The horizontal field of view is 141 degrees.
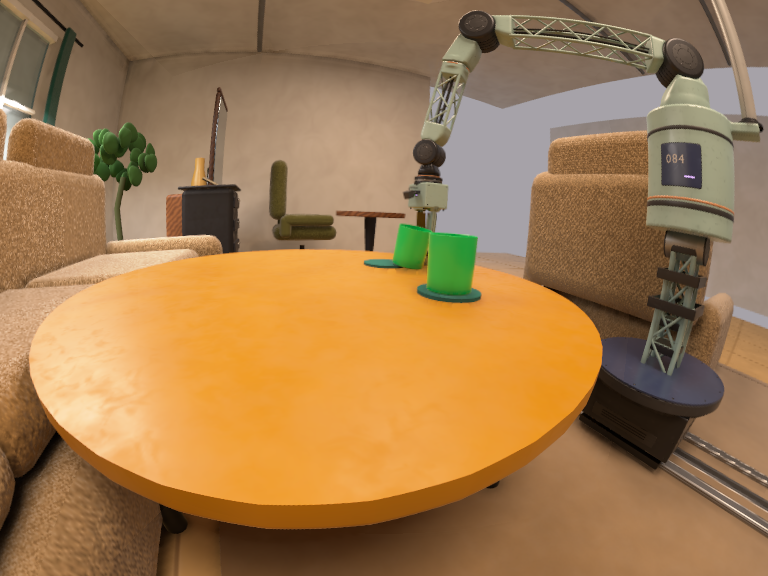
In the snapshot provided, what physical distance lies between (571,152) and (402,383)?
57.55 inches

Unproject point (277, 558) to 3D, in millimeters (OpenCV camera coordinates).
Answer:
(-195, 495, 397)

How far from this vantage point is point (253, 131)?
11.889 feet

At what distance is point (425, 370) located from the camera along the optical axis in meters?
0.321

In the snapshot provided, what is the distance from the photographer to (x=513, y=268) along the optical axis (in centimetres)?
408.6

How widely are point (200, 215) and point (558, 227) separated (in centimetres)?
213.2

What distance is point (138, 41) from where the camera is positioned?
2195 mm

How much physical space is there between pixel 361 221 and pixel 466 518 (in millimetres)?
4278

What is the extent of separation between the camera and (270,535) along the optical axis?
44.7 cm

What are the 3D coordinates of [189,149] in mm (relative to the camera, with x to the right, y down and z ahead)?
(-2610, -1858, 3350)

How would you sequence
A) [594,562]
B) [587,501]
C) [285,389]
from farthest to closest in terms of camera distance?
1. [587,501]
2. [594,562]
3. [285,389]

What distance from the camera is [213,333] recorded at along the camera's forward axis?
37.4cm

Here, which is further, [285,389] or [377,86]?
[377,86]

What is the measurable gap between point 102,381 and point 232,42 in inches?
182.54

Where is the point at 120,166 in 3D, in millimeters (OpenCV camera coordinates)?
(-2225, -1026, 1838)

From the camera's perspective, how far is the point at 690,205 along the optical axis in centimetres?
48.7

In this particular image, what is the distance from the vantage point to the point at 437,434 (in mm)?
218

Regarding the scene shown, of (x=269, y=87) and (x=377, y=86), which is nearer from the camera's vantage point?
(x=269, y=87)

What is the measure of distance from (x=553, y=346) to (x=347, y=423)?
0.307 meters

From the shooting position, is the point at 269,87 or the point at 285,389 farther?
the point at 269,87

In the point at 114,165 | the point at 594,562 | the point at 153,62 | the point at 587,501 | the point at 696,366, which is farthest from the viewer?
the point at 153,62

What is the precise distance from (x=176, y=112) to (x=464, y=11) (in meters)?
3.817

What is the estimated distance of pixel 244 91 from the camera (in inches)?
134.37
